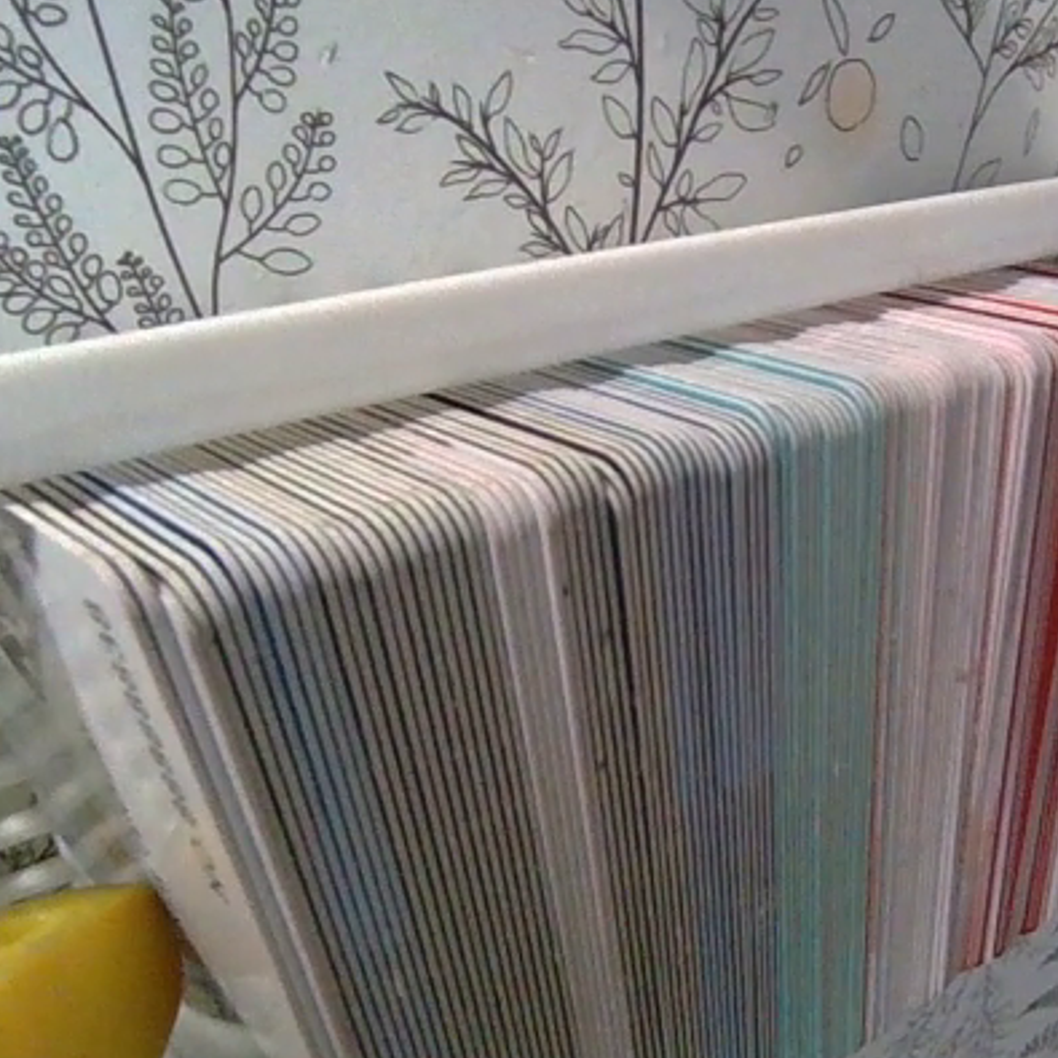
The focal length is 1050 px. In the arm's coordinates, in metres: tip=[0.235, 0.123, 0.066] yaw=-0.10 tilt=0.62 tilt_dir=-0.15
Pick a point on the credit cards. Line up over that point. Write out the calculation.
Credit cards: pixel (751, 633)
Going straight down, the gripper lands at: (691, 920)
Gap right in the image: about 0.005 m
Gap up in the image: about 0.029 m
Image right, in the arm's axes = (cos(yaw), sin(yaw)) = (cos(-0.10), sin(-0.10)) = (0.995, -0.100)
Image up, in the arm's axes = (-sin(yaw), cos(yaw)) = (0.100, 0.995)
Move = gap right * image right + gap up * image up = 0.005 * (0.995, -0.100) + 0.029 * (0.100, 0.995) = (0.008, 0.028) m
Target = tip + move = (0.235, 0.123) + (0.008, 0.028) = (0.243, 0.151) m
Distance to move = sqrt(0.008^2 + 0.028^2) = 0.029 m
Lined up before the move (within 0.02 m)? 0.029 >= 0.02, so no
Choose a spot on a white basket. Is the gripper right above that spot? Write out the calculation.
White basket: pixel (486, 320)
Going straight down, the gripper lands at: (691, 920)
Gap right in the image: about -0.007 m
Gap up in the image: about 0.053 m
Image right, in the arm's axes = (cos(yaw), sin(yaw)) = (cos(-0.10), sin(-0.10)) = (0.995, -0.100)
Image up, in the arm's axes = (-sin(yaw), cos(yaw)) = (0.100, 0.995)
Move = gap right * image right + gap up * image up = -0.007 * (0.995, -0.100) + 0.053 * (0.100, 0.995) = (-0.002, 0.053) m
Target = tip + move = (0.235, 0.123) + (-0.002, 0.053) = (0.233, 0.176) m
Distance to move = sqrt((-0.002)^2 + 0.053^2) = 0.053 m
Lined up (within 0.02 m)? 0.053 >= 0.02, so no
